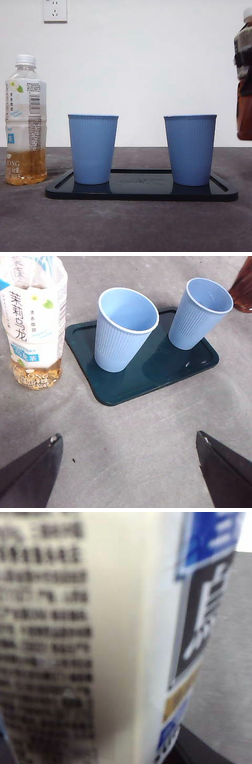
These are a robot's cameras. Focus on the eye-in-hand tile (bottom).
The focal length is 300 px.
Prompt: Camera distance of the spot at pixel x=201, y=715, in cm? Use a full sentence.
Response: In camera coordinates, the spot at pixel x=201, y=715 has a depth of 30.6 cm.

Prompt: Give me the difference in range between the spot at pixel x=239, y=562 and the spot at pixel x=164, y=689, the first being farther. In cm, please. Use a full sentence.
Response: Measured from the camera, the spot at pixel x=239, y=562 sits behind the spot at pixel x=164, y=689 by 49.9 cm.

Prompt: How long would a straight line from the spot at pixel x=224, y=613 to the label located at x=84, y=653 be, in cm? Use a full sentence.
Response: The vector from the spot at pixel x=224, y=613 to the label located at x=84, y=653 has a length of 41.5 cm.

